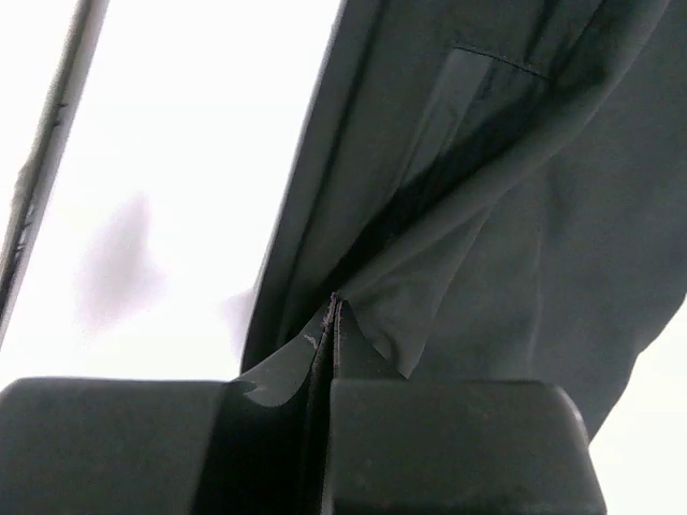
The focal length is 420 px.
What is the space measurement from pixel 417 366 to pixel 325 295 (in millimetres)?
58

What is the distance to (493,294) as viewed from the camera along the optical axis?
0.187m

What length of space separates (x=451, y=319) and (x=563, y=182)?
75 millimetres

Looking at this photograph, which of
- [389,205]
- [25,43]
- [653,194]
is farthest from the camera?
[653,194]

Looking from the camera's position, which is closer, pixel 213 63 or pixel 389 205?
pixel 213 63

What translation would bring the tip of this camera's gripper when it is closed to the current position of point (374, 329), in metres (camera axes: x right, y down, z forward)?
(0.015, 0.012, 0.026)

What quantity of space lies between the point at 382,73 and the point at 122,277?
0.392ft

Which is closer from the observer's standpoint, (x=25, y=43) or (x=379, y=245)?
(x=25, y=43)

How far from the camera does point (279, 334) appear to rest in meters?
0.175

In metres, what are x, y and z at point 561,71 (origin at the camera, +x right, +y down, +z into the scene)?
(0.077, -0.067, 0.153)

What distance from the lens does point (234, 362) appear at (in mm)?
191

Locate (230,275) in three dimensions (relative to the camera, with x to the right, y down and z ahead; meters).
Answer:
(-0.049, 0.008, 0.167)

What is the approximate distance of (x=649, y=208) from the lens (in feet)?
0.631

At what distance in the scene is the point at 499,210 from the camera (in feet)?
0.566

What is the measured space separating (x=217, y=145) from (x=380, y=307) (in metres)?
0.087

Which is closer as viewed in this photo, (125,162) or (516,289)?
(125,162)

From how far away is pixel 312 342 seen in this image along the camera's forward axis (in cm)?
10.2

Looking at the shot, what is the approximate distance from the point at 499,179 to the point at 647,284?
0.117 m

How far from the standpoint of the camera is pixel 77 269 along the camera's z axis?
0.151 m

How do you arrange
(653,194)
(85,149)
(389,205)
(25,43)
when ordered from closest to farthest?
(25,43), (85,149), (389,205), (653,194)

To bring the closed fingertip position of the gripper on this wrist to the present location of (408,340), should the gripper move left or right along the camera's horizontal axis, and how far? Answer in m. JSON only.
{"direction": "right", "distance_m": 0.030}

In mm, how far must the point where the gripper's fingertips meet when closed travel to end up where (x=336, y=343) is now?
48

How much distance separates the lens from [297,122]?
0.465 feet

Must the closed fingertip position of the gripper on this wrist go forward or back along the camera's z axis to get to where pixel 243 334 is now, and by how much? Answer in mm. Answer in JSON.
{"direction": "forward", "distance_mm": 35}

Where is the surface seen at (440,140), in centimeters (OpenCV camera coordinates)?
(3.2, -4.2, 15.3)

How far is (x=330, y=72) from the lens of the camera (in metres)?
0.135

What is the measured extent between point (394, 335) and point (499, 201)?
70mm
